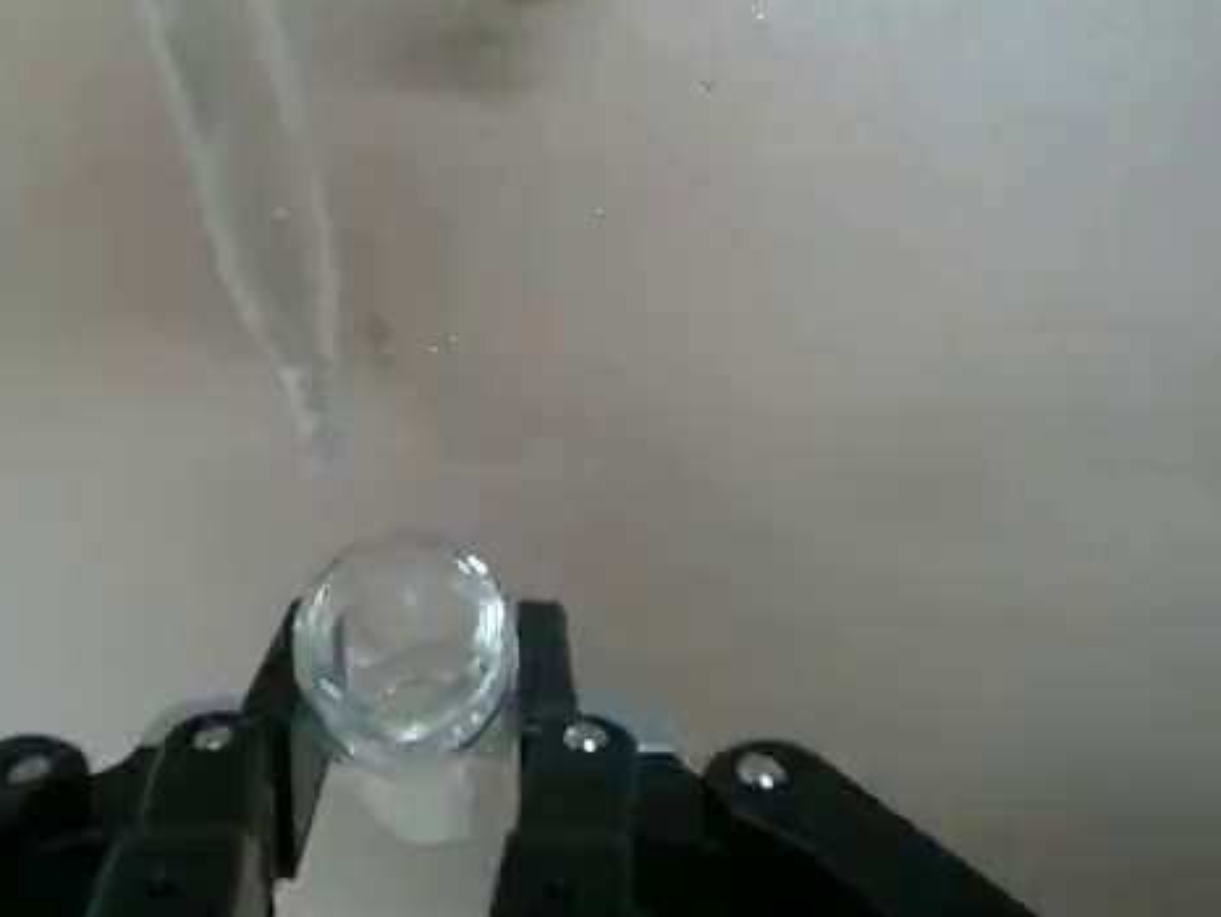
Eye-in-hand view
The true width of the vial is 0.028 metres.
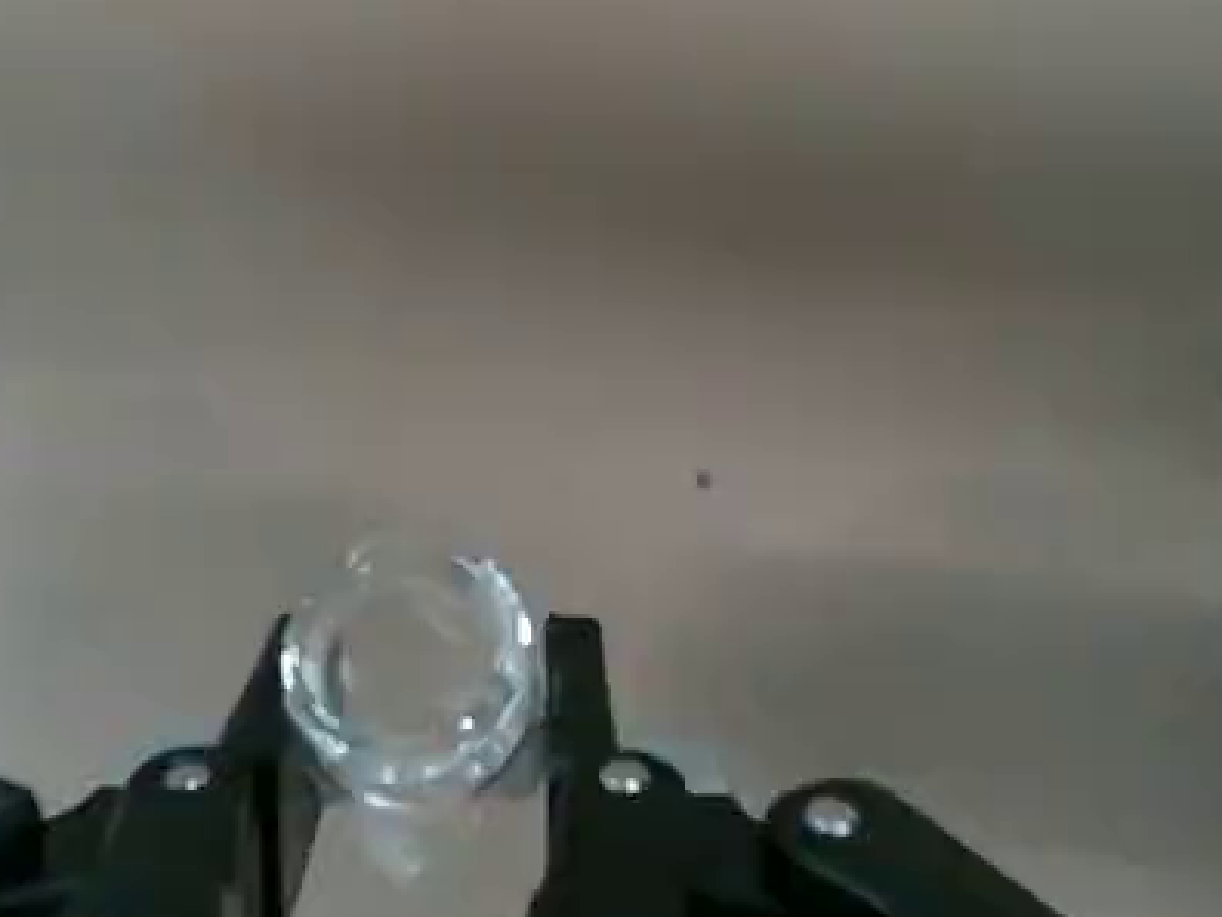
The true width of the sample vial is 0.029 metres.
